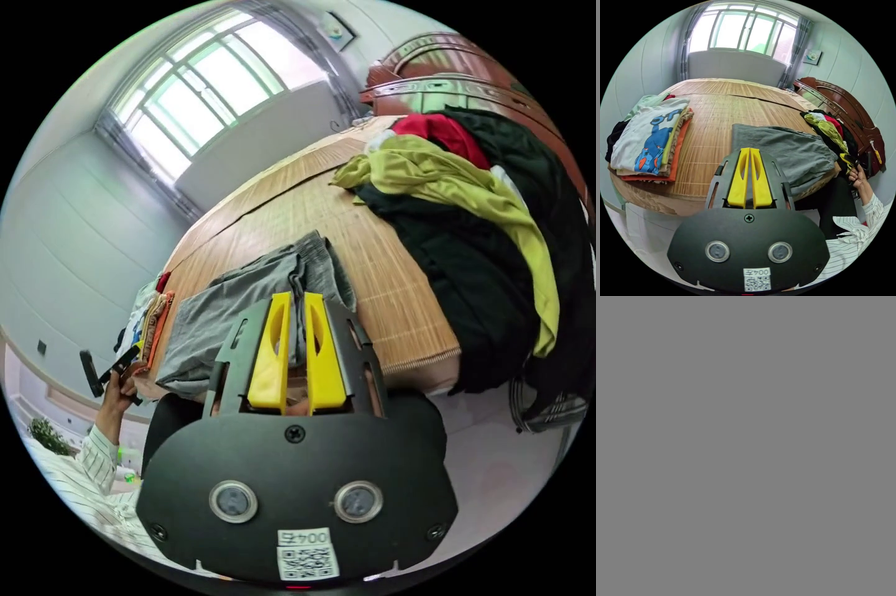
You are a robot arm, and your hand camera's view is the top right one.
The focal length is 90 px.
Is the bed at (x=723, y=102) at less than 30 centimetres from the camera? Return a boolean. false
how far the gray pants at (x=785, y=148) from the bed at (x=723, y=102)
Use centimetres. 58.6 centimetres or so.
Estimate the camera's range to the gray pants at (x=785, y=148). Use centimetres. 41.0 centimetres from the camera.
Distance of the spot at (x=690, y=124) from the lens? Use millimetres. Roughly 408 millimetres from the viewpoint.
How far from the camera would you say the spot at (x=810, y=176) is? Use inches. Roughly 13.0 inches.
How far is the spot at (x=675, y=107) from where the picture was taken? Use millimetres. That's 285 millimetres.
